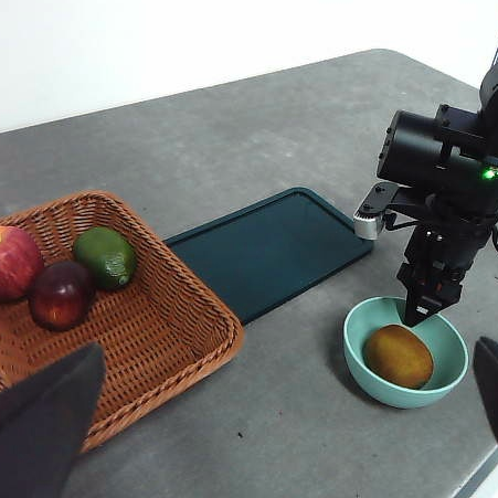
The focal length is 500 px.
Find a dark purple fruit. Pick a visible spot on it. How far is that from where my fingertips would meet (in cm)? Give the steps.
Where the fingertips would meet: at (295, 354), depth ≈ 12.3 cm
Dark purple fruit: at (60, 295), depth ≈ 47.6 cm
Ahead = object depth − fingertip depth = 47.6 − 12.3 = 35.3 cm
Right of the fingertips ≈ -22.0 cm
Down from the fingertips ≈ 2.9 cm
Straight-line distance = √(ahead² + right² + down²) = √(35.3² + (-22.0)² + 2.9²) = 41.7 cm
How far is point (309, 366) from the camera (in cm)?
51.7
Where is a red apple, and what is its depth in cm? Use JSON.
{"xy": [1, 260], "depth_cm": 48.6}
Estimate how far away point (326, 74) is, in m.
1.108
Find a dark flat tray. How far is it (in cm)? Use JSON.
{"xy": [266, 250], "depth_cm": 64.2}
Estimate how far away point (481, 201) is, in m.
0.420
